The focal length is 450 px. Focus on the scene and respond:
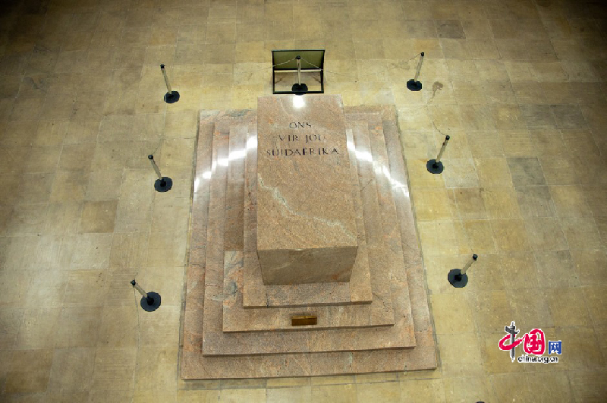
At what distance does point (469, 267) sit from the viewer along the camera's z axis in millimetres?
7379

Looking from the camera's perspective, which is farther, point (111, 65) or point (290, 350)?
point (111, 65)

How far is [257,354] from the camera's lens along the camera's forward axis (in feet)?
21.4

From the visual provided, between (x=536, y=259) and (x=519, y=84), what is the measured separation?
3942 millimetres

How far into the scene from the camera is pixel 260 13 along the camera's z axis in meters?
10.3

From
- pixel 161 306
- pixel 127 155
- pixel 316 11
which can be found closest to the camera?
pixel 161 306

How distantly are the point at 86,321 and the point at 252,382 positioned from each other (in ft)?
8.99

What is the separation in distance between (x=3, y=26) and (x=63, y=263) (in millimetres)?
6335

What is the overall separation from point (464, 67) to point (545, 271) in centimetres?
459

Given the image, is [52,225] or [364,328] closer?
[364,328]

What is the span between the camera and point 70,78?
30.9 ft

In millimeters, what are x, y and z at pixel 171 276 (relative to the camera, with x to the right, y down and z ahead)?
(-2113, 1206, 7242)

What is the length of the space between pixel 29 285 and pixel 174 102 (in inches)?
165

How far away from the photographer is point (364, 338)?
6480 millimetres

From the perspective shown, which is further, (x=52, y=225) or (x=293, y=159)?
(x=52, y=225)

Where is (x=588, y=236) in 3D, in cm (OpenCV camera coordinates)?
(487, 60, 771)

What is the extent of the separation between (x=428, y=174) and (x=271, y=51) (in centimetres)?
432

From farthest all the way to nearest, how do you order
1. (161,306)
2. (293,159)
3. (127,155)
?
(127,155), (161,306), (293,159)

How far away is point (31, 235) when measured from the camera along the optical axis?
25.1 ft

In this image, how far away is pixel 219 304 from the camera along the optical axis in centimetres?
671

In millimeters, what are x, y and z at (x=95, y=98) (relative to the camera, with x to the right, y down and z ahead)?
(-4204, -2091, 9141)

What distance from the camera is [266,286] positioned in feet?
20.7

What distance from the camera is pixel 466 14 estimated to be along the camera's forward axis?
34.1 ft
